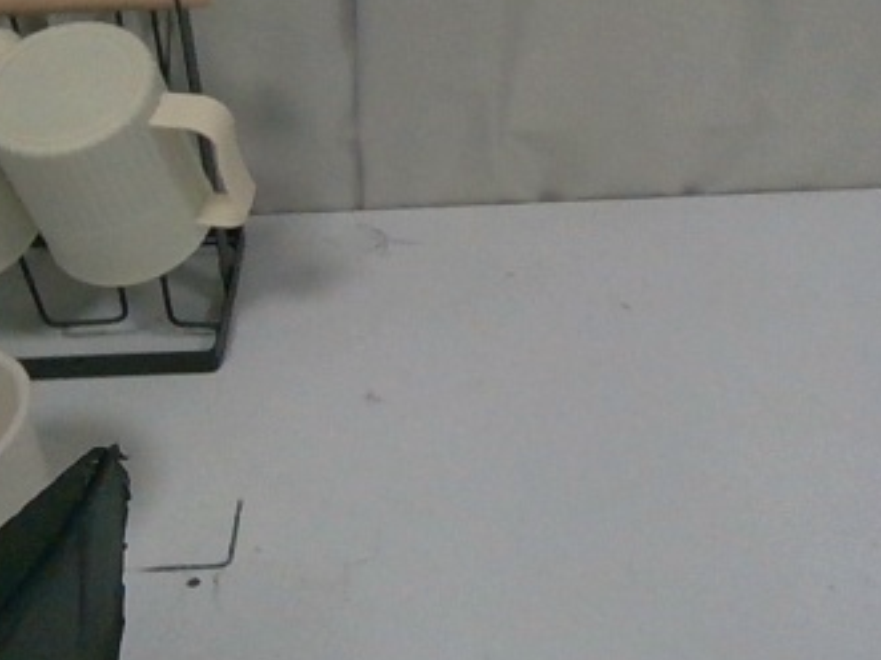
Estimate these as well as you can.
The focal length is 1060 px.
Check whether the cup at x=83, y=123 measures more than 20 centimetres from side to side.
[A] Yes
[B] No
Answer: [B] No
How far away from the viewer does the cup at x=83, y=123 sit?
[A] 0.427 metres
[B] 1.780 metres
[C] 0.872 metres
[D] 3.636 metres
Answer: [A] 0.427 metres
